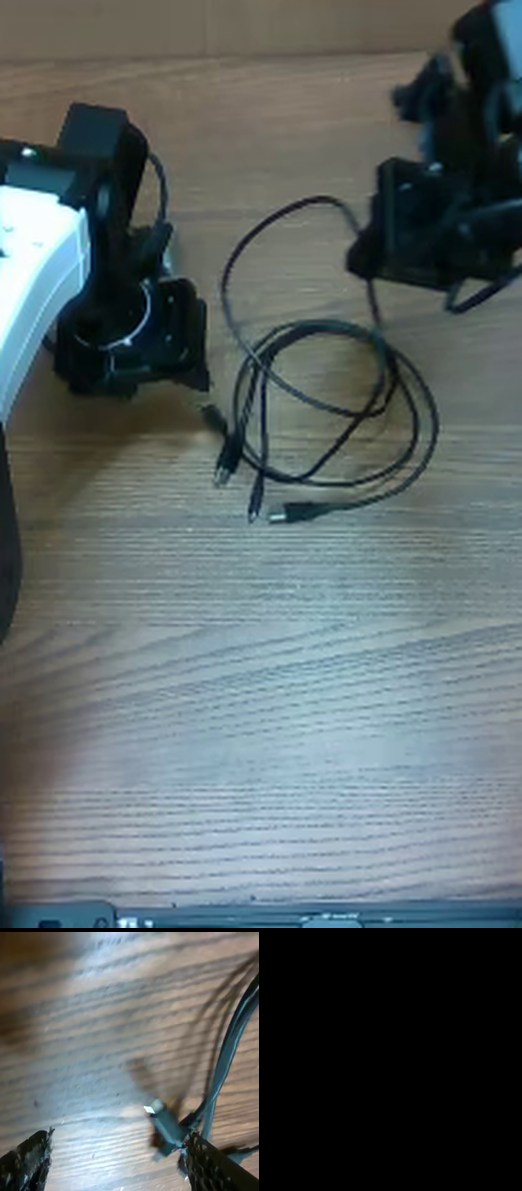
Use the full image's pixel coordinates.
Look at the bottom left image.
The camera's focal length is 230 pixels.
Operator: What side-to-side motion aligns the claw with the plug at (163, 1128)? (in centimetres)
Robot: right by 2.9 cm
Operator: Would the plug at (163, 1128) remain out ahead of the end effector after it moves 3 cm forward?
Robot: yes
